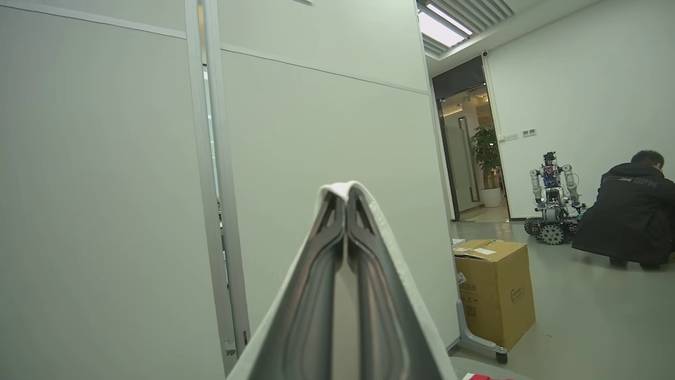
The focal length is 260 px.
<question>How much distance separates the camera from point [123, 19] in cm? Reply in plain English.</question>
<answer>The distance from the camera to point [123, 19] is 44.1 cm.</answer>
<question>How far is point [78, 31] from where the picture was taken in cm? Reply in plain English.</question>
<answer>Point [78, 31] sits 39.1 cm from the camera.</answer>
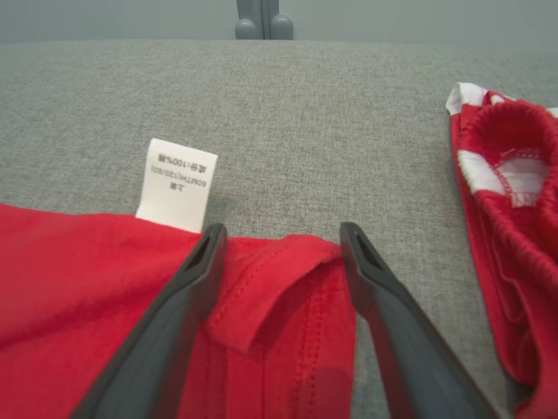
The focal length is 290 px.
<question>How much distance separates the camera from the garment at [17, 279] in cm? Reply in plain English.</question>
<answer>The distance from the camera to the garment at [17, 279] is 10.0 cm.</answer>
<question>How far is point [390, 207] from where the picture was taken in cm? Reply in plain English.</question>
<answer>Point [390, 207] sits 12.3 cm from the camera.</answer>
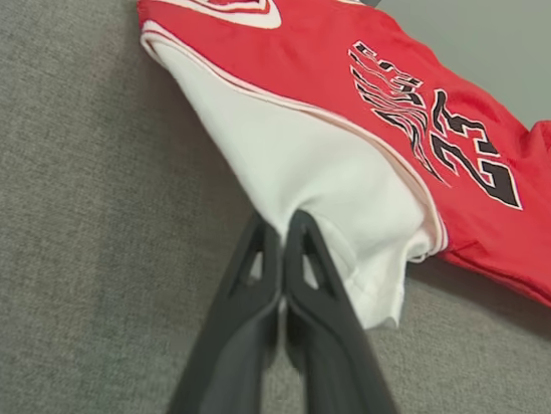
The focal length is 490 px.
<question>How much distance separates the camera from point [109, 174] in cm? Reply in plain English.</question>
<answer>The distance from the camera to point [109, 174] is 17.2 cm.</answer>
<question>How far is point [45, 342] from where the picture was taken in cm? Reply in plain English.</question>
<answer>Point [45, 342] sits 13.5 cm from the camera.</answer>
